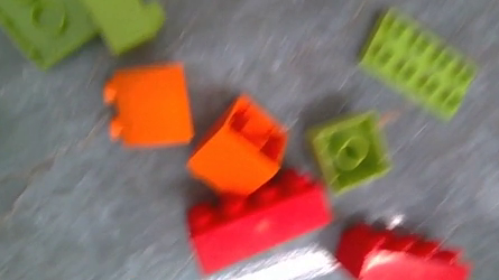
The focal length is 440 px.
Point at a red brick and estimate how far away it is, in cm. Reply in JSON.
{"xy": [257, 216], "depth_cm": 19.4}
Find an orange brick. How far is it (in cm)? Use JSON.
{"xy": [234, 147], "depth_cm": 19.1}
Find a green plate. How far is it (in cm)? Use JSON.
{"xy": [417, 63], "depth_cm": 23.1}
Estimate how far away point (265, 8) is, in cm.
21.7
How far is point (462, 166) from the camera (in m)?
0.261
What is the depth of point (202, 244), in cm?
18.9
